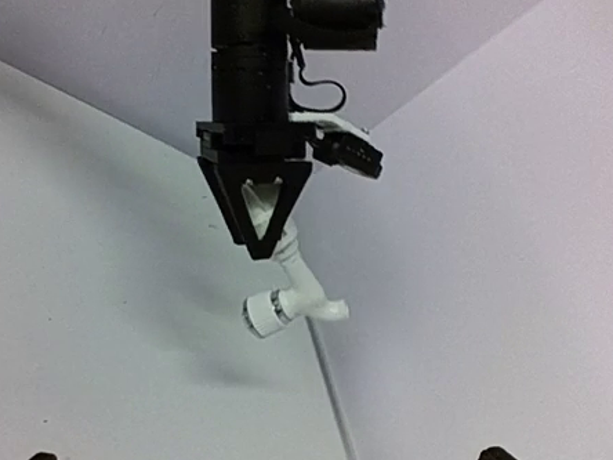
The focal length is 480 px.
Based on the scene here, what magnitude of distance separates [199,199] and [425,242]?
0.393 metres

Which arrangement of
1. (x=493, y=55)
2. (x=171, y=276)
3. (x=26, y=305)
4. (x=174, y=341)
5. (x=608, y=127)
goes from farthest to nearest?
(x=493, y=55) → (x=608, y=127) → (x=171, y=276) → (x=174, y=341) → (x=26, y=305)

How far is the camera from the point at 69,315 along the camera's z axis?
45.4 centimetres

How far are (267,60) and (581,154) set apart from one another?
0.599m

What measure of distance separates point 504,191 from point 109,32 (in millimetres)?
670

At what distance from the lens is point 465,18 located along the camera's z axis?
0.804m

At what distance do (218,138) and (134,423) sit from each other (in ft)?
1.025

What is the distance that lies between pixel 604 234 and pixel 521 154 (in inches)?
7.91

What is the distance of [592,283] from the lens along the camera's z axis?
24.13 inches

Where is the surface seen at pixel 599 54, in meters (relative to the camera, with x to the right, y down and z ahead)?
(0.521, -0.308, 0.696)

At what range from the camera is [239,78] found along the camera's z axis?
312 millimetres

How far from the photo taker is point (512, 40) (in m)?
0.820

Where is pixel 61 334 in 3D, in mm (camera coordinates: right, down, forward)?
(-249, 107, 432)

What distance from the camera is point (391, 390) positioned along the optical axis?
0.745 m

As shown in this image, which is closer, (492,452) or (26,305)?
(492,452)

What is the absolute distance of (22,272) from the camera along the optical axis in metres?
0.434

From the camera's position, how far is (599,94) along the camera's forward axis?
0.683 meters

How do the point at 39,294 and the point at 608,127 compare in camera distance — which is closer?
the point at 39,294

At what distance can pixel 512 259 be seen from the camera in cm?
70.4

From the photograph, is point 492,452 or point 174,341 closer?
point 492,452

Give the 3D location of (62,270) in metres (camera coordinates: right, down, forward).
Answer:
(-0.270, 0.044, 0.480)

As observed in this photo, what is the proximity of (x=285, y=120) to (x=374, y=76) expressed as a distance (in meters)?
0.590

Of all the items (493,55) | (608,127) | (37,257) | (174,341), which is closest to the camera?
(37,257)
